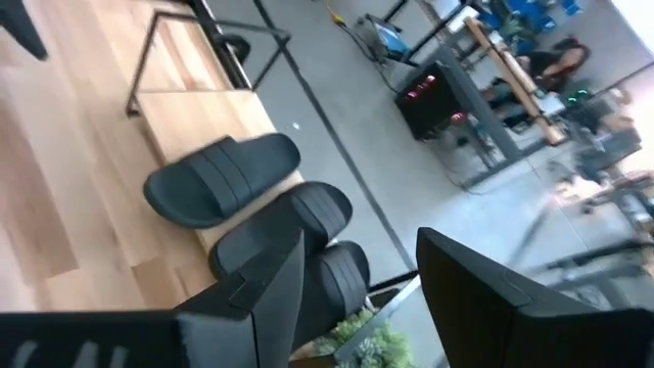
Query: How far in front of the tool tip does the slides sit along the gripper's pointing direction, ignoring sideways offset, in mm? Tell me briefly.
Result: Looks like 283 mm.
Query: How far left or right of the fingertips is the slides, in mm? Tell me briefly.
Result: Should be 149 mm left.
